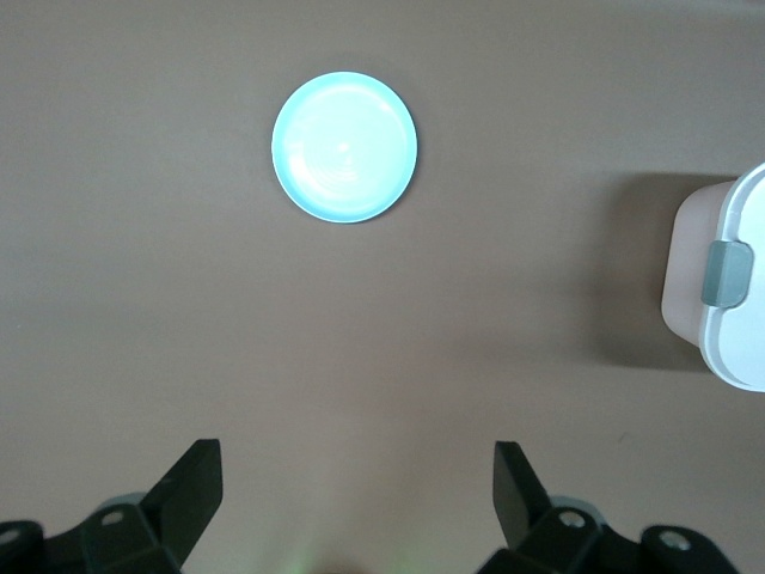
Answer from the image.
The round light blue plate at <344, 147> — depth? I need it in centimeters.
59.7 centimeters

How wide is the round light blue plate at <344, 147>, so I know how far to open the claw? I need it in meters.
0.188 meters

